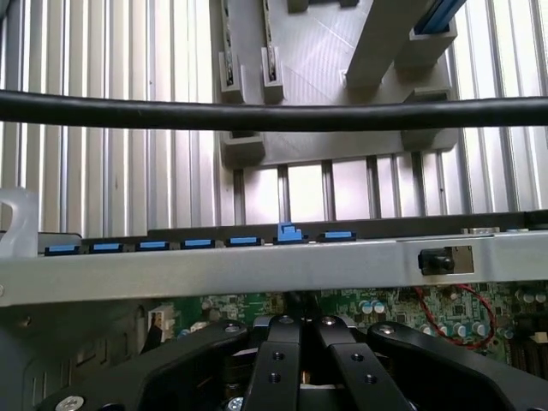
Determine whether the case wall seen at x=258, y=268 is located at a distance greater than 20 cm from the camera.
No
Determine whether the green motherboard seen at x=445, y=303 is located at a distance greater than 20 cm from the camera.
Yes
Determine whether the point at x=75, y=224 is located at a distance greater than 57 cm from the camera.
No
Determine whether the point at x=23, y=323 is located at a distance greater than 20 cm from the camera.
No
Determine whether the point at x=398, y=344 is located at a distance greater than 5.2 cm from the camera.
Yes
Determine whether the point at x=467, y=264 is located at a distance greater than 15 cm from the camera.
No
